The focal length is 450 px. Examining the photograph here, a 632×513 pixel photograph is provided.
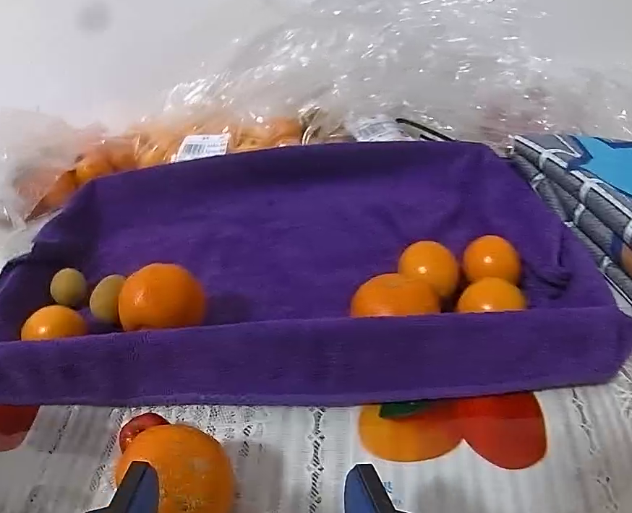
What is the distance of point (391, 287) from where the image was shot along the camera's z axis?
194 mm

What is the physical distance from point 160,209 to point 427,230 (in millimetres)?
200

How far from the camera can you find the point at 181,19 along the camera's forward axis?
427 mm

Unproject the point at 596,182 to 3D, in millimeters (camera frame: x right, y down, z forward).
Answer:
(180, -58, 244)

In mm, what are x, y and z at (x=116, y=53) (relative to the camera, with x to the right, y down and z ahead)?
(-214, -248, 442)

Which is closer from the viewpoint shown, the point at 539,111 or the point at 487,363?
the point at 487,363

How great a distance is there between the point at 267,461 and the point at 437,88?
380 millimetres

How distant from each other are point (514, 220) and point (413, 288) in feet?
0.36

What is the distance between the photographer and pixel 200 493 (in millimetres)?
123

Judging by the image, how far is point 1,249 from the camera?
343 mm

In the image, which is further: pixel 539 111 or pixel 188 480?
pixel 539 111

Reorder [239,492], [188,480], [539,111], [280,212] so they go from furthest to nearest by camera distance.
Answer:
[539,111], [280,212], [239,492], [188,480]

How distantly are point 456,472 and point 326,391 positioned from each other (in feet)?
0.21

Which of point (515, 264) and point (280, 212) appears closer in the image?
point (515, 264)

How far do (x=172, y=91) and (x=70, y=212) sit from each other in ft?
0.69

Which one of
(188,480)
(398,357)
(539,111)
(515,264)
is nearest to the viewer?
(188,480)

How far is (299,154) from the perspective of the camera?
343mm

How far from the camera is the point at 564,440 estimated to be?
0.16 m

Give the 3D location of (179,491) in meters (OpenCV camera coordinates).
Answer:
(-0.042, 0.073, 0.120)

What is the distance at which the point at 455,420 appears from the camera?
17.1cm

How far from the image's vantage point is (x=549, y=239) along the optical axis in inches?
8.77

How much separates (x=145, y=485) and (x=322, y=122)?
360 millimetres

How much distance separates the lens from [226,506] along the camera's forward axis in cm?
13.2
